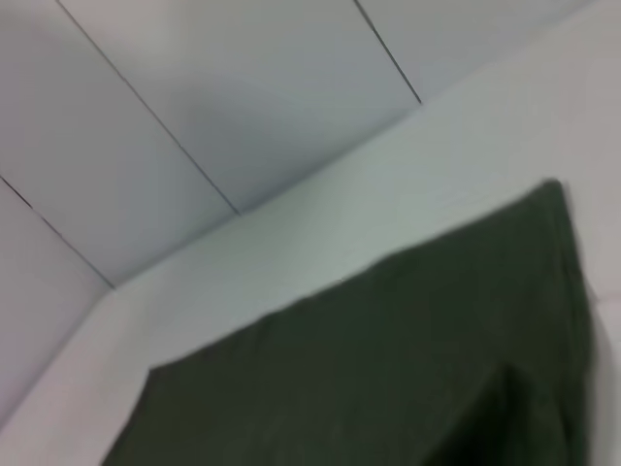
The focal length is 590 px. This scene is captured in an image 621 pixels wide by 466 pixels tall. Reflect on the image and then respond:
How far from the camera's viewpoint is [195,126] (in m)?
1.01

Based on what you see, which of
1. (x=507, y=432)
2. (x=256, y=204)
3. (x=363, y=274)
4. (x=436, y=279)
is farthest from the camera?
(x=256, y=204)

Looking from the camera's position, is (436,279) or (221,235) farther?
(221,235)

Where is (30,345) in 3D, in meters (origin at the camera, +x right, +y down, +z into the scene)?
(-0.527, 0.202, 1.097)

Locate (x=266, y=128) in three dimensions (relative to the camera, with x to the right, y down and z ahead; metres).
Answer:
(-0.083, -0.180, 0.988)

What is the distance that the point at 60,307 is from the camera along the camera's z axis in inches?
46.33

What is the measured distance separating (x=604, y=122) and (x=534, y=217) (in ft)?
0.46

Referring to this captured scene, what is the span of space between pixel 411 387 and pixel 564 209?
19.0 centimetres

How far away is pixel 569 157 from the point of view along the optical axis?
1.758ft

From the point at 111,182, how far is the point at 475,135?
70.1 centimetres

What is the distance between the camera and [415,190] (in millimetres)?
691

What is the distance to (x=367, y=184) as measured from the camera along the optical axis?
2.647ft

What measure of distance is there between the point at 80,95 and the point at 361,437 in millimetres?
840

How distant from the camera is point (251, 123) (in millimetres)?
988

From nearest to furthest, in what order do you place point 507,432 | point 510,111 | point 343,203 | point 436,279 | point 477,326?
point 507,432 < point 477,326 < point 436,279 < point 510,111 < point 343,203

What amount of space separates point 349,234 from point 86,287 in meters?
0.75

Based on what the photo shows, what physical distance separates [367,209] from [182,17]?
439 mm

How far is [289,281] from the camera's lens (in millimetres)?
713

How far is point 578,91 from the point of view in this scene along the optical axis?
630mm

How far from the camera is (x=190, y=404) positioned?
0.62 metres

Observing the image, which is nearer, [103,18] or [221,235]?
[103,18]

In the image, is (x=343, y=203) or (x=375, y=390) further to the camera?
(x=343, y=203)

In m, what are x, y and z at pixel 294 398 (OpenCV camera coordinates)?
(-0.018, 0.139, 0.503)
